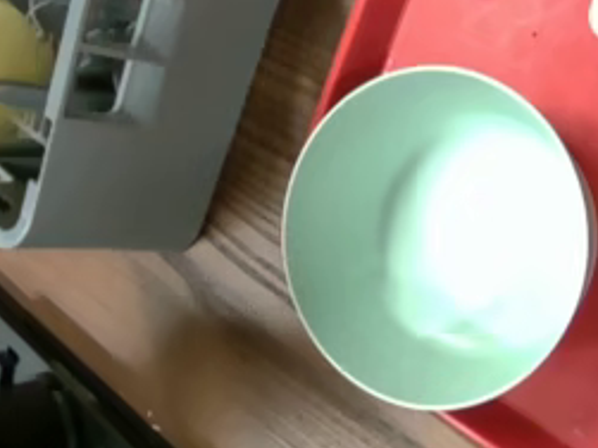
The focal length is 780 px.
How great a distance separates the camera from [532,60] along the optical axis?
11.59 inches

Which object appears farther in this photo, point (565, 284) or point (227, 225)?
point (227, 225)

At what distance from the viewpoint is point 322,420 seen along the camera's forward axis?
1.180ft

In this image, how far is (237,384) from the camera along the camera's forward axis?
393 millimetres

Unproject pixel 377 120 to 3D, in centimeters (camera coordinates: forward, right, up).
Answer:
(29.9, 3.0, 3.9)

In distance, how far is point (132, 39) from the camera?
323mm

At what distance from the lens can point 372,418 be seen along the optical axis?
343mm

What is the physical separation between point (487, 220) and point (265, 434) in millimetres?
161

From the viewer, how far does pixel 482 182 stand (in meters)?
0.30

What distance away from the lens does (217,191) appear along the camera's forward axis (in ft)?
1.31

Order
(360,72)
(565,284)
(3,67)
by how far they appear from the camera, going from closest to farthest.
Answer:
(565,284) < (360,72) < (3,67)

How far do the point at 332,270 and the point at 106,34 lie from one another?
0.434 ft

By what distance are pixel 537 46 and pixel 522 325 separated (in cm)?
10.3

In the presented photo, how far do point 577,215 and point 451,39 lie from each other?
10.8 centimetres

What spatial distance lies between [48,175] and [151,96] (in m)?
0.06

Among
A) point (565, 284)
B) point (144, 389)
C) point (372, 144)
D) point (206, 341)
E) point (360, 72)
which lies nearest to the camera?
point (565, 284)

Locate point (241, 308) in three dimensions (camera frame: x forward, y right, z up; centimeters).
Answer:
(39.0, -2.9, -4.3)

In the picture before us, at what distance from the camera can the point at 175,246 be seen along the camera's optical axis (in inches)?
15.78

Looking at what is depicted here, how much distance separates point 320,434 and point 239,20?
0.20 metres

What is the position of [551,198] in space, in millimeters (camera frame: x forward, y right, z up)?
(281, 89, 9)

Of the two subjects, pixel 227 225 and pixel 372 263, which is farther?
pixel 227 225

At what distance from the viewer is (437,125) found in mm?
304

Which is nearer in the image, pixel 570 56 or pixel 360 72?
pixel 570 56
